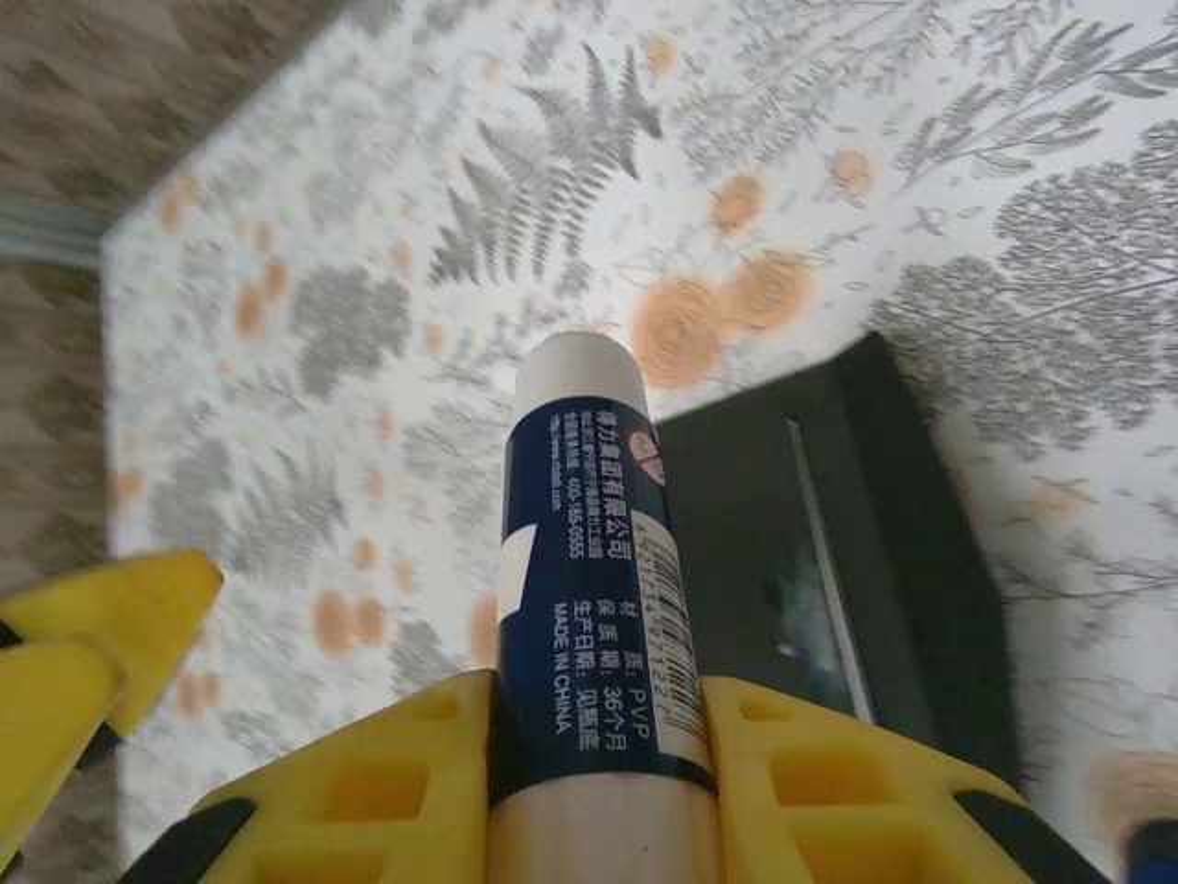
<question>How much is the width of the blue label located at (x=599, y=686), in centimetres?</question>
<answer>2.3</answer>
